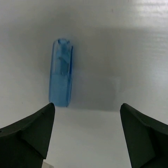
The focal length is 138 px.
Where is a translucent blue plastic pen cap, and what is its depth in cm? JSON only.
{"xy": [60, 73], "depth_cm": 14.8}
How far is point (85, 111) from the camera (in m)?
0.188
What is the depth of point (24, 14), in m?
0.131
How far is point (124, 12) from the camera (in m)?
0.117
